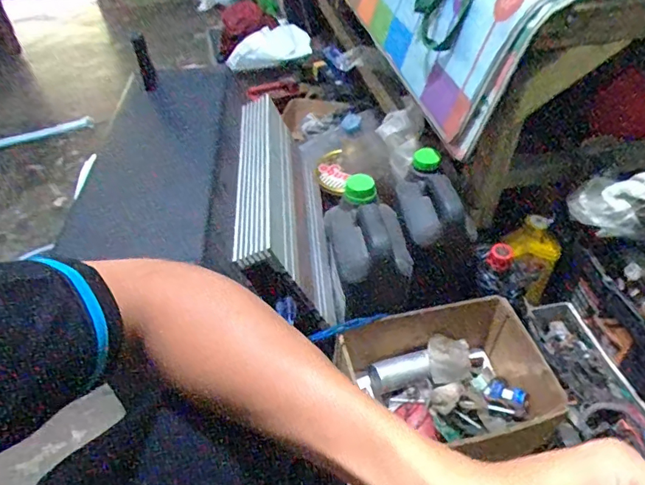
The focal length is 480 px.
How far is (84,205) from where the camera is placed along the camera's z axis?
1.487m

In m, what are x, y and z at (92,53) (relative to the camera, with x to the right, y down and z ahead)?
(-1.016, -0.831, 2.109)

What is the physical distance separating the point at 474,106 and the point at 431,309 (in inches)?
12.26

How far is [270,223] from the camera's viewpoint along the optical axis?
27.47 inches

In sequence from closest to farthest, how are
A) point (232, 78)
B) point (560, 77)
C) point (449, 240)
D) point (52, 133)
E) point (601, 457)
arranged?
point (601, 457), point (560, 77), point (449, 240), point (232, 78), point (52, 133)

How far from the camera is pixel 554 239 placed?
2.740 feet

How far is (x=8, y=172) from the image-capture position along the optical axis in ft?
4.712

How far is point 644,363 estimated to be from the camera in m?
0.739

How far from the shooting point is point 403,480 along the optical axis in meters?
0.218

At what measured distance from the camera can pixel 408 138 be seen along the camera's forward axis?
940mm

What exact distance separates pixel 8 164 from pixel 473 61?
4.576 ft

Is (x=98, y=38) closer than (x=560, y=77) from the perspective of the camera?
No

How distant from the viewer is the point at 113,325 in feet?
1.017

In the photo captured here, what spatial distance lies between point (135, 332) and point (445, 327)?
1.901ft

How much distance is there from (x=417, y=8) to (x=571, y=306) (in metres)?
0.593

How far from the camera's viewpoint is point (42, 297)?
285mm

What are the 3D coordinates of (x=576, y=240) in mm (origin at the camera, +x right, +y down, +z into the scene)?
(444, -3, 836)

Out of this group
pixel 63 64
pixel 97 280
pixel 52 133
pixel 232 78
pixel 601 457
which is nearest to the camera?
pixel 601 457

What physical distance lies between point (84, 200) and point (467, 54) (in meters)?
1.244

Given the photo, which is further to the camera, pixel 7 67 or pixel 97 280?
pixel 7 67

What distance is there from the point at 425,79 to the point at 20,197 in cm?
121.4

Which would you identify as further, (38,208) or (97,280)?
(38,208)

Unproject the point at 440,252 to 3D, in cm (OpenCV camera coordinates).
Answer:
(18.8, 1.6, 76.0)
